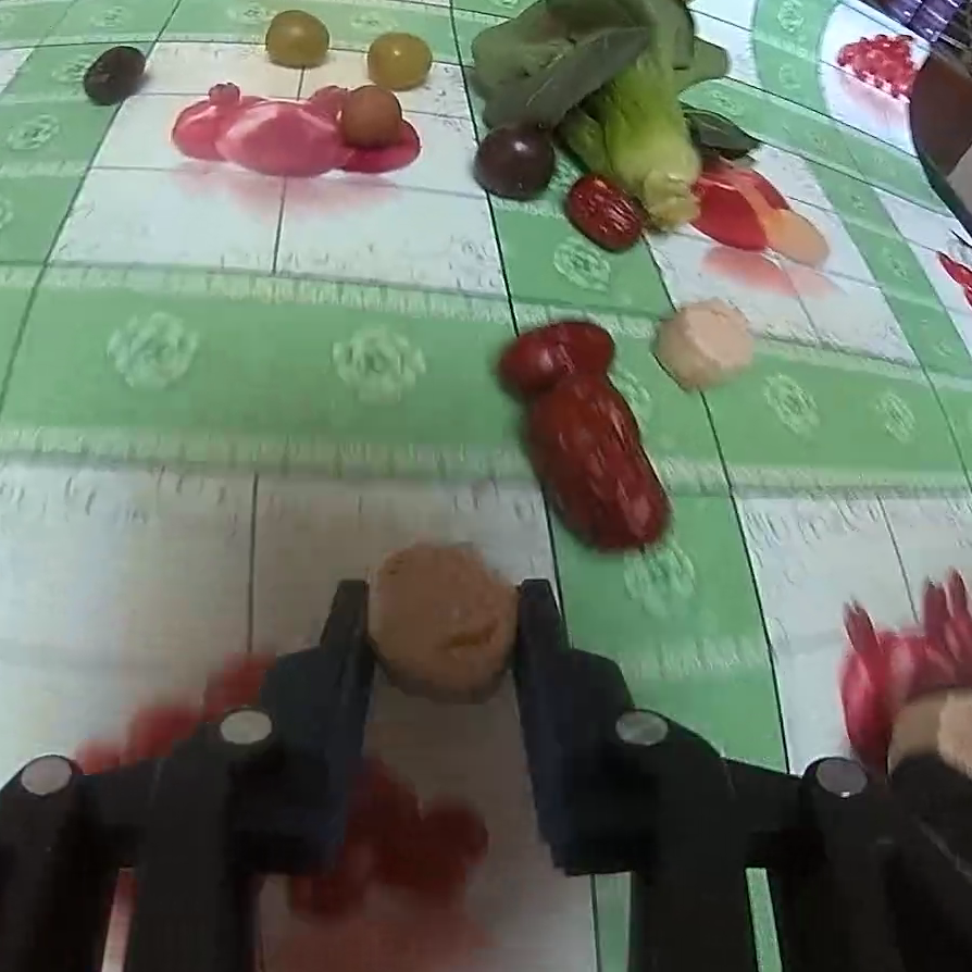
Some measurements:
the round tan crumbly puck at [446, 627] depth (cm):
9.9
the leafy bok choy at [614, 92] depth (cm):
20.8
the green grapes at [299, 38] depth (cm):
22.4
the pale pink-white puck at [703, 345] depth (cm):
17.7
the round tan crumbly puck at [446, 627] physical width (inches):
0.9
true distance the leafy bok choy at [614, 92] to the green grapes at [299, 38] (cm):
12.2
